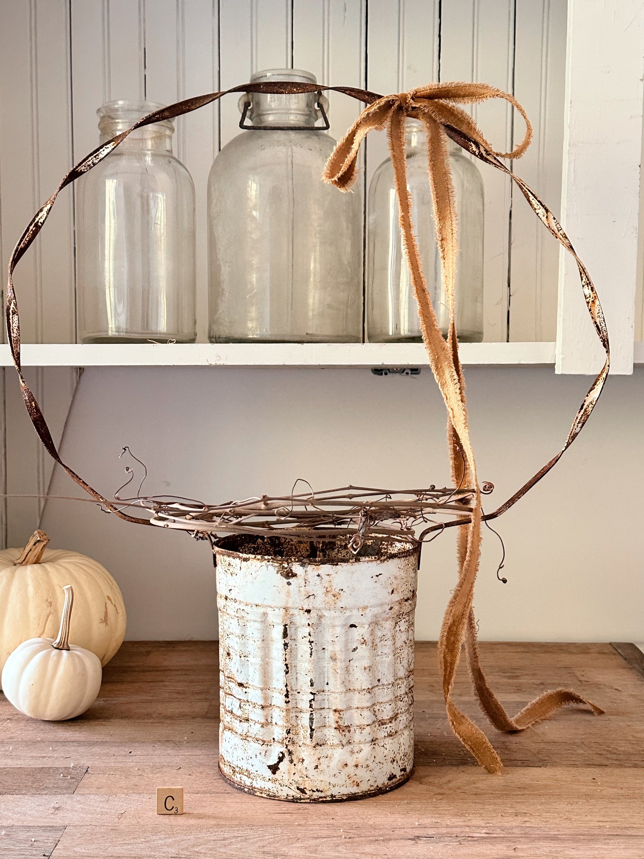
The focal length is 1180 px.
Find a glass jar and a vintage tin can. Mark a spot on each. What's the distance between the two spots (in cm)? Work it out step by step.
Glass jar: pixel (282, 228), depth: about 102.9 cm
Vintage tin can: pixel (315, 667), depth: about 83.8 cm
Offset across the image: about 34.4 cm
Depth offset = 102.9 - 83.8 = 19.1 cm
Total distance = sqrt(offset across the image^2 + depth offset^2) = sqrt(34.4^2 + 19.1^2) = 39.3 cm
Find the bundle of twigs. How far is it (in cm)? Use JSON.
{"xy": [320, 515], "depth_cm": 85.8}
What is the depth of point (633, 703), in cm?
100.9
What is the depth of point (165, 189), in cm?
105.7
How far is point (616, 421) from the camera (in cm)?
117.8
